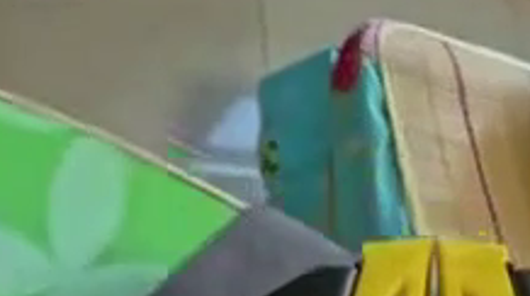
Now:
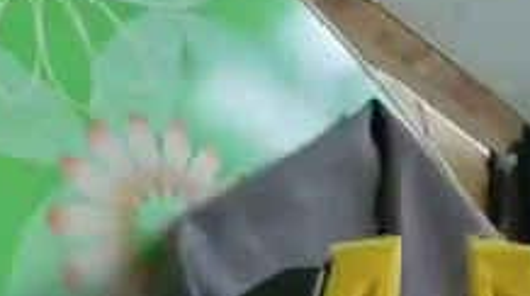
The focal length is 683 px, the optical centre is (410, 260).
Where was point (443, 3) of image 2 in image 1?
out of view
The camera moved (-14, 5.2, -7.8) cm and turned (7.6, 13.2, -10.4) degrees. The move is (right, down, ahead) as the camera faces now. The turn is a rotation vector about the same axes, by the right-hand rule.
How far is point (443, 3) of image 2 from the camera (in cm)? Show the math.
In image 1: out of view, so can't triangulate
Depth by eye ≈ 201.3 cm
